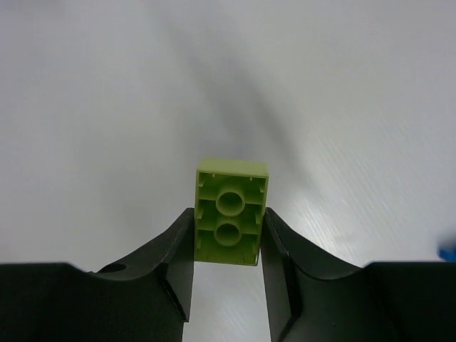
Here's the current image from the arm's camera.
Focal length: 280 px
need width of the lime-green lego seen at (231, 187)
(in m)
0.031 m
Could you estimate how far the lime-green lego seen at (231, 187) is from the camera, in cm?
12.1 cm
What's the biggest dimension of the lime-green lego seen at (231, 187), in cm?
4.9 cm
